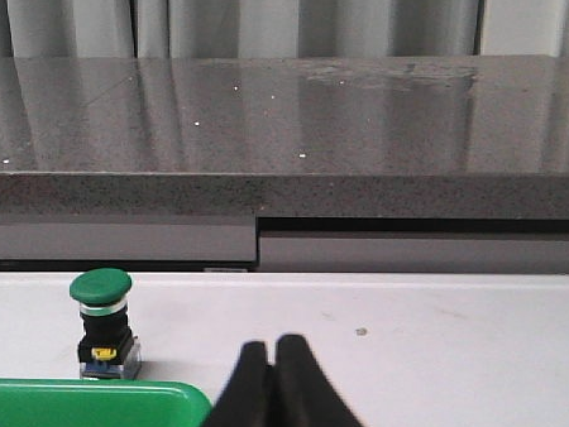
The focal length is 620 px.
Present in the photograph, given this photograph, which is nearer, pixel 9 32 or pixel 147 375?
pixel 147 375

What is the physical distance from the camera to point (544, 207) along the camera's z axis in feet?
1.713

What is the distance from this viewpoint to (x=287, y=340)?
11.2 centimetres

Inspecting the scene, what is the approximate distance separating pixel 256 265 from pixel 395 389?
19.7 cm

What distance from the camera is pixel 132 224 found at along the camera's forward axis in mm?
551

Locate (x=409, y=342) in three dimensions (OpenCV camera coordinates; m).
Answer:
(0.092, 0.095, 0.461)

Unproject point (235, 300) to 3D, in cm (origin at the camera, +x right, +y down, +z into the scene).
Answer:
(-4.1, 7.2, 51.8)

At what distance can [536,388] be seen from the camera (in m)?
0.416

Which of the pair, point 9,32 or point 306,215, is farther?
point 9,32

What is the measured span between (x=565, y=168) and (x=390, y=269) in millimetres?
168

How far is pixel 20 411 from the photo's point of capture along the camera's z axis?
0.371 metres

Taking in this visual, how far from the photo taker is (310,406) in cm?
8.7

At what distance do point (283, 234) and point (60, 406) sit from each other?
246 millimetres

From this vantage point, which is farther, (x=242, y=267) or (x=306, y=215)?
(x=242, y=267)

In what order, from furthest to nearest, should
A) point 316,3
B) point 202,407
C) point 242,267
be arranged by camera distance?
1. point 316,3
2. point 242,267
3. point 202,407

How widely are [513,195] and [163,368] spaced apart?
0.311 meters

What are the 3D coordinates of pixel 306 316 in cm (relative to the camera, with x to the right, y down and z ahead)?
(1.7, 8.2, 49.4)

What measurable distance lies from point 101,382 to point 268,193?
0.213m

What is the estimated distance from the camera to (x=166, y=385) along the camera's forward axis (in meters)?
0.374

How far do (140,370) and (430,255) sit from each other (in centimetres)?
27.2

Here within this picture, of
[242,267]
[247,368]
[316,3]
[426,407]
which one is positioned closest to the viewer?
[247,368]

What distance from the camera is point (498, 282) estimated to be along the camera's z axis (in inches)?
21.42

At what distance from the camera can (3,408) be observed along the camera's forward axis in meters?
0.371
